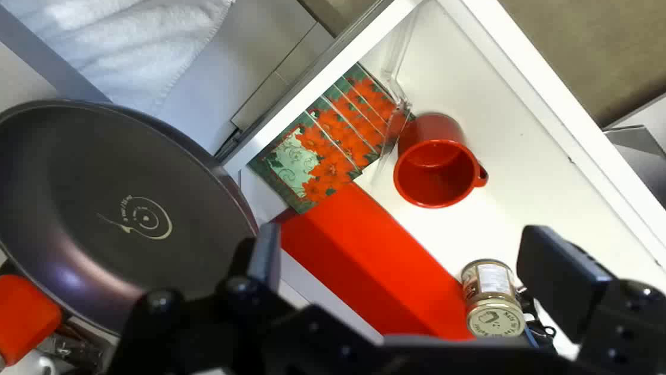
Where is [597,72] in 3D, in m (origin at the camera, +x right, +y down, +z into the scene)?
(0.843, -0.366, 1.441)

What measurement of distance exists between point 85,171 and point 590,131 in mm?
482

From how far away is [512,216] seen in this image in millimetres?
603

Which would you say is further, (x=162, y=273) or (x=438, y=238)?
(x=438, y=238)

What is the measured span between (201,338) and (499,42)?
0.316 meters

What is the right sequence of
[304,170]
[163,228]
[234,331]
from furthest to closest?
[304,170], [163,228], [234,331]

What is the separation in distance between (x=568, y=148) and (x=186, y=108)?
0.471 metres

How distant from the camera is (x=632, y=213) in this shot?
1.383 ft

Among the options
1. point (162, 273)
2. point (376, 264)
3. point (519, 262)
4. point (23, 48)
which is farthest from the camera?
point (376, 264)

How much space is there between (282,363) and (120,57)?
0.570 m

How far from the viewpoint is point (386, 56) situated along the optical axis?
0.520 meters

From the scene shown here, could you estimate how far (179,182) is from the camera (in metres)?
0.433

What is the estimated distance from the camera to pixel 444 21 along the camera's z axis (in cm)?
48.9

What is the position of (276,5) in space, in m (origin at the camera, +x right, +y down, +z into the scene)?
(-0.130, -0.413, 0.993)

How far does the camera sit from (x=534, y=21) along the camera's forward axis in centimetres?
138.8

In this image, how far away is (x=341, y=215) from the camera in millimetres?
653

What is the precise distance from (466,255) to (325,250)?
0.700ft

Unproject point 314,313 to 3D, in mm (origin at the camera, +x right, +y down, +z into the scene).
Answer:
(-4, 28, 98)

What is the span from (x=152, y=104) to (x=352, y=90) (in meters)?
0.257

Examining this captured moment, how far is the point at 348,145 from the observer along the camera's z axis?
0.579m

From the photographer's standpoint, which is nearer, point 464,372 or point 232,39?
point 464,372

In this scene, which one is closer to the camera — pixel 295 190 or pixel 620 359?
pixel 620 359

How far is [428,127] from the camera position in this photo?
0.520 meters
